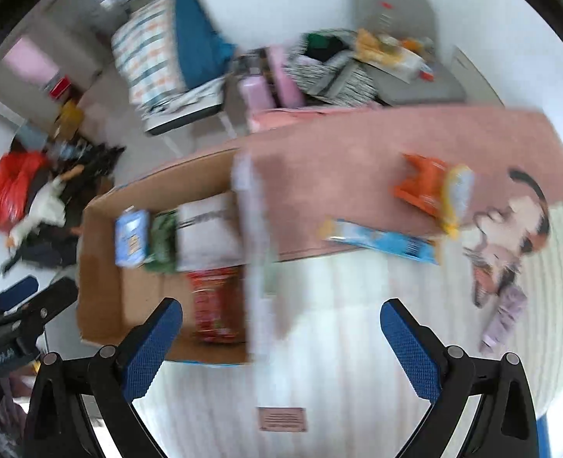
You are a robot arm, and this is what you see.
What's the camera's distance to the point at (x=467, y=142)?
about 33.3 cm
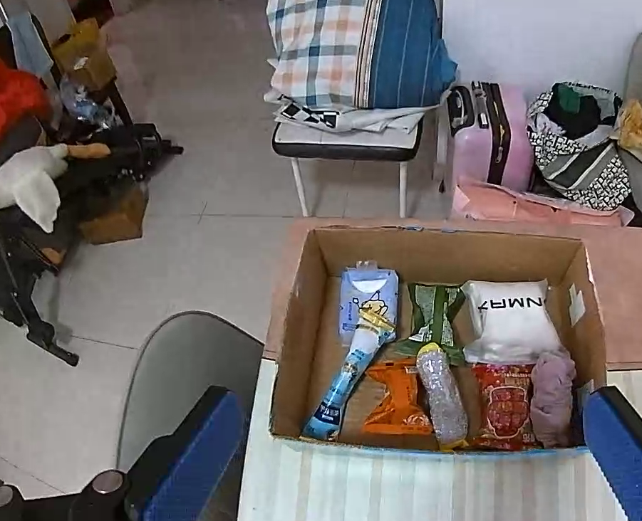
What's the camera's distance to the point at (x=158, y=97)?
about 245.0 cm
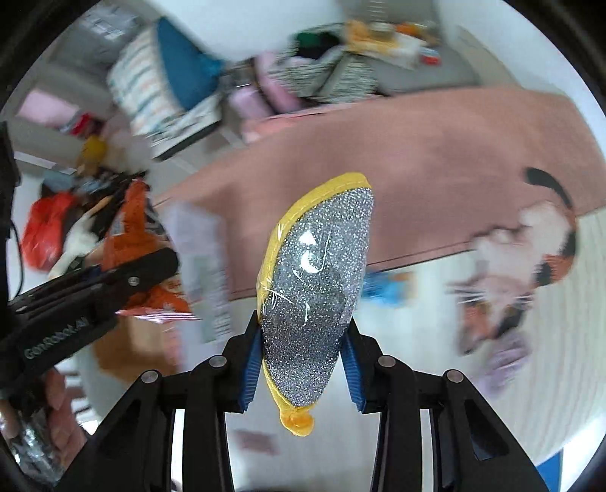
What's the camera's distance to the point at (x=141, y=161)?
about 177.8 cm
